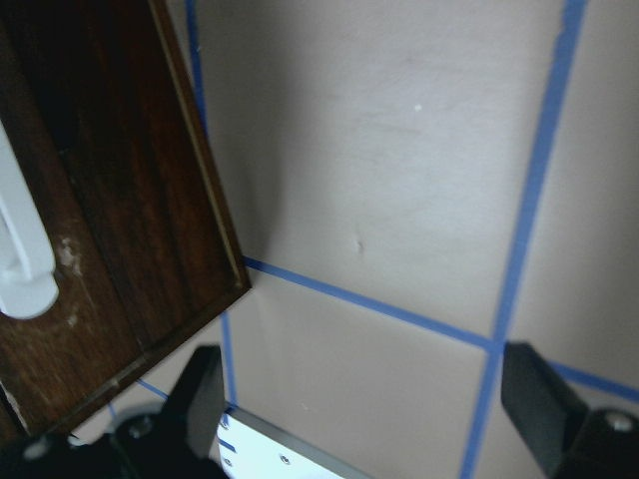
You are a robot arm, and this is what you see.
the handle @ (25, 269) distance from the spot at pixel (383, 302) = 22.4 cm
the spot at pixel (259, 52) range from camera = 30.7 cm
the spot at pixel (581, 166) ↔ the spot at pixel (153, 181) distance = 26.1 cm
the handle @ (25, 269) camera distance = 23.1 cm
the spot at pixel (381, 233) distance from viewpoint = 31.8 cm
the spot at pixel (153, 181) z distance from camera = 31.8 cm
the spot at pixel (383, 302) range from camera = 34.3 cm
